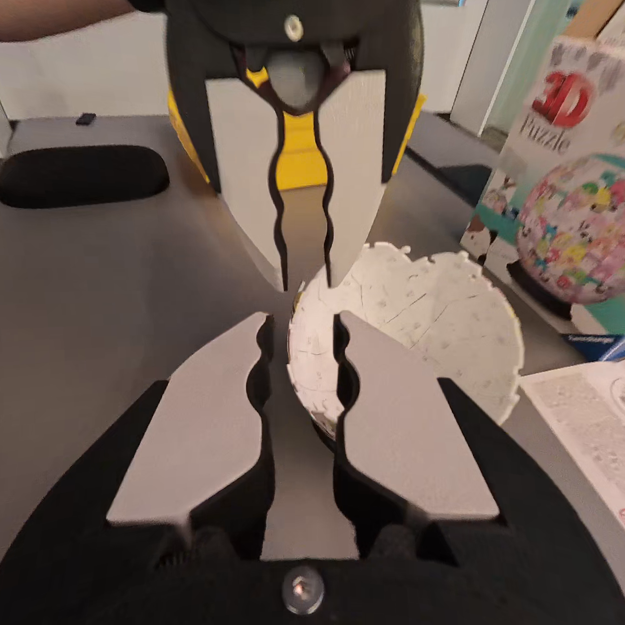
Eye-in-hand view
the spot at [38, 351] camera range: 26.9 cm
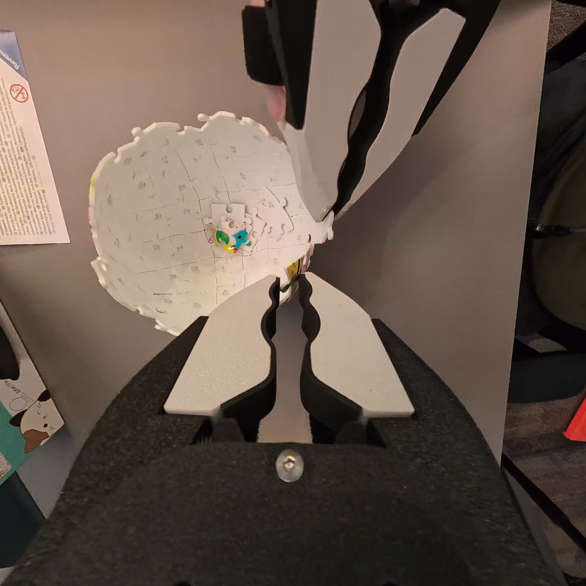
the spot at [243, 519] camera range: 4.2 cm
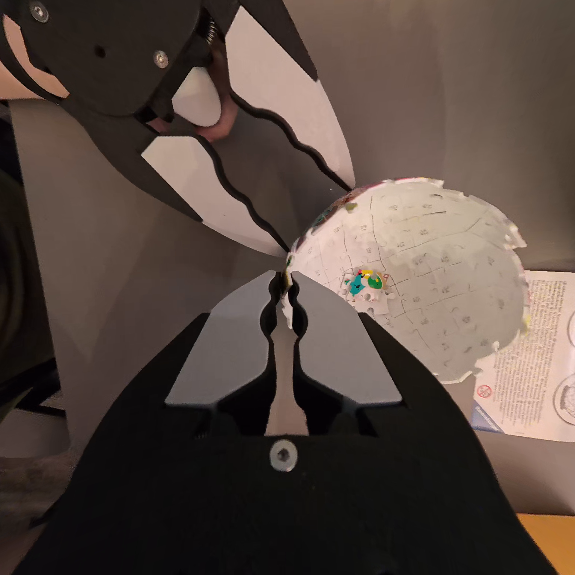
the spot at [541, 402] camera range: 21.5 cm
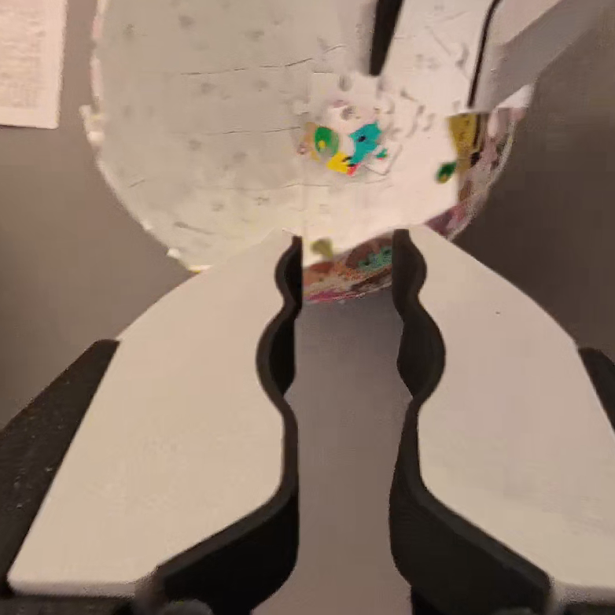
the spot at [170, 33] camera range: 20.3 cm
